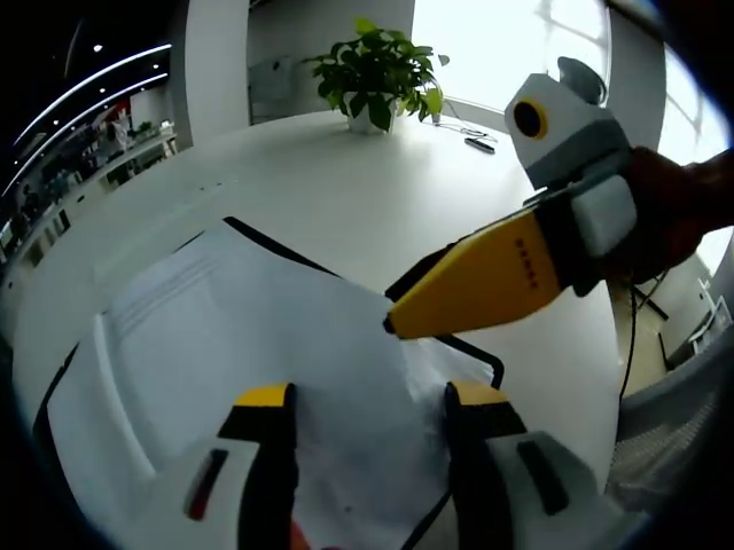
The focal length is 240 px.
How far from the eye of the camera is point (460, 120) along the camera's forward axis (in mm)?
1266

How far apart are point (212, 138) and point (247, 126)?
1.535 ft

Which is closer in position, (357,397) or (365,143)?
(357,397)

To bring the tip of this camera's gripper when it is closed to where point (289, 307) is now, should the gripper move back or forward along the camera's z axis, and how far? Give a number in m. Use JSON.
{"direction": "forward", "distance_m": 0.044}

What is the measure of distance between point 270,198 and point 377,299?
0.218 m

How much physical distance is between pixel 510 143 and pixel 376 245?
111.3 centimetres

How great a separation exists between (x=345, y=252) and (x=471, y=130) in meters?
1.149

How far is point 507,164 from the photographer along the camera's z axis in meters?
0.537

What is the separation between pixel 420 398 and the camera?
0.113 metres

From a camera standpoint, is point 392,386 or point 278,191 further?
point 278,191

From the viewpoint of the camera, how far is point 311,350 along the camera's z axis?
13.6cm

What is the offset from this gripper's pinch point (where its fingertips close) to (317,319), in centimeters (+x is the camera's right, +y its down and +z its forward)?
(-3.8, -3.0, 3.7)

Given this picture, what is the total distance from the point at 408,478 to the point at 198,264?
0.233 meters

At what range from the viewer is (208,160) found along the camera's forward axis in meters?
0.453

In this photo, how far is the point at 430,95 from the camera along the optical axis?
1.800ft

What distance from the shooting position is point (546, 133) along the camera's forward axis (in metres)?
0.088

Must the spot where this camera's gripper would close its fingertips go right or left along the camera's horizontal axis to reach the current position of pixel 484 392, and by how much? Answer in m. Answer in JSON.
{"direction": "right", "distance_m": 0.047}

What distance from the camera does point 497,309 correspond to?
6.2 centimetres

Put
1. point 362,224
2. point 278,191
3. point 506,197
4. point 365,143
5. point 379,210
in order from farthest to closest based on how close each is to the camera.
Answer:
point 365,143
point 506,197
point 278,191
point 379,210
point 362,224

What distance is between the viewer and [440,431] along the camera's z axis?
0.100 metres

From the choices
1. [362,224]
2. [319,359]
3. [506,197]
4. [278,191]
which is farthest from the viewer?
[506,197]

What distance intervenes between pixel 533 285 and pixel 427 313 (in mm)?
33

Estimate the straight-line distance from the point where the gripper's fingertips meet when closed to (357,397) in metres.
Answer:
0.012

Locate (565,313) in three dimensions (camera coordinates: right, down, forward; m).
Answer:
(0.191, 0.037, 0.177)

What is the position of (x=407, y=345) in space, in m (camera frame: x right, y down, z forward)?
(0.022, 0.041, 0.138)

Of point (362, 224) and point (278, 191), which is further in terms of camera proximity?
point (278, 191)

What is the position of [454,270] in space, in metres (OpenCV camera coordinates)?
(0.024, -0.001, 0.065)
